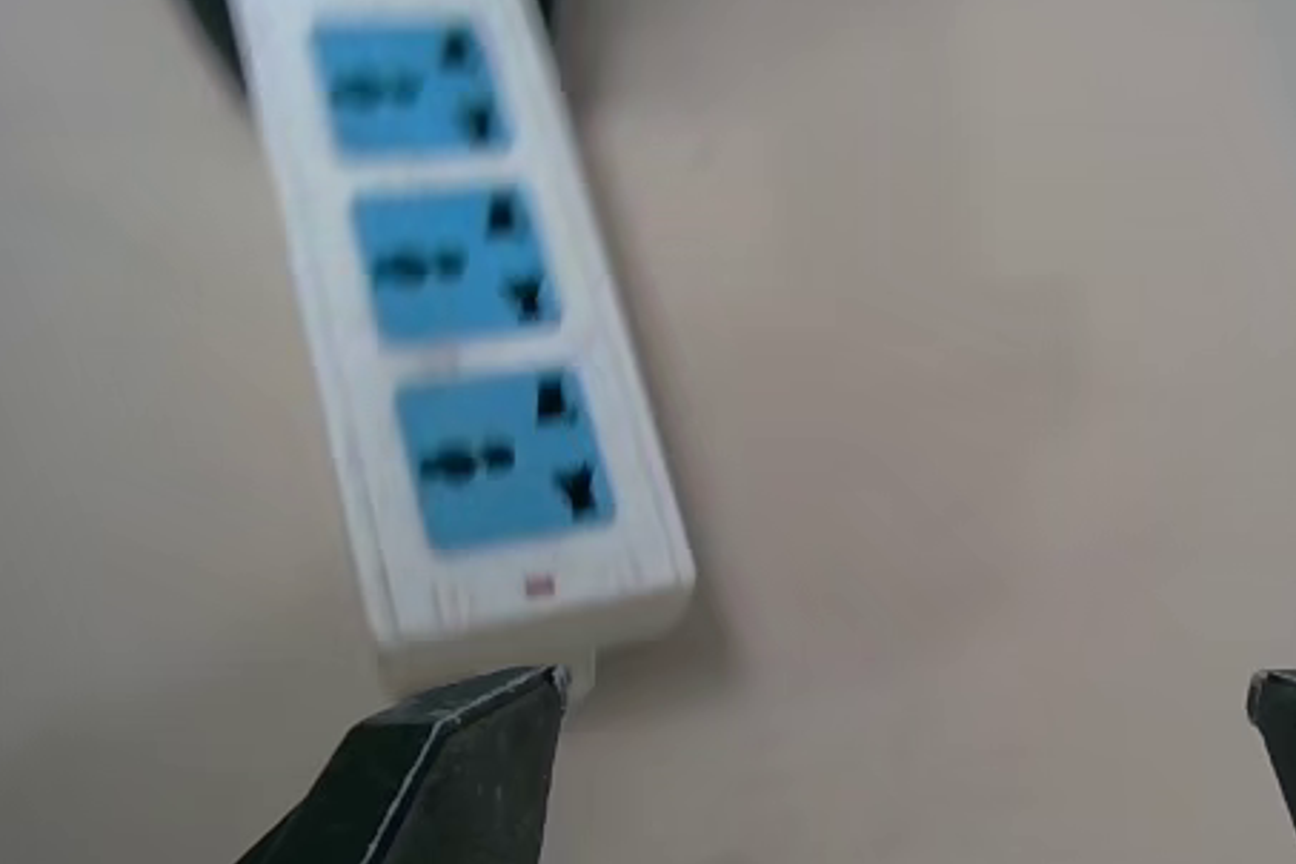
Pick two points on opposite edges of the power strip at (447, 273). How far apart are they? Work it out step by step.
Actual size ≈ 5.5 cm
Edge pixels: (303, 306), (599, 239)
Size in pixels = sqrt((599 - 303)^2 + (306 - 239)^2) = 303 px
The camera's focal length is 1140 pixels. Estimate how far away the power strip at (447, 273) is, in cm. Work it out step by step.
Distance = focal length * actual size / size in pixels = 1140 * 5.5 / 303 = 20.7 cm
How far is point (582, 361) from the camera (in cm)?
20.8
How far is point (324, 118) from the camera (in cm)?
20.9
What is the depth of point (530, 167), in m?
0.219
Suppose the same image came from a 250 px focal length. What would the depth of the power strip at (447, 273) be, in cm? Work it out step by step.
Distance = focal length * actual size / size in pixels = 250 * 5.5 / 303 = 4.5 cm
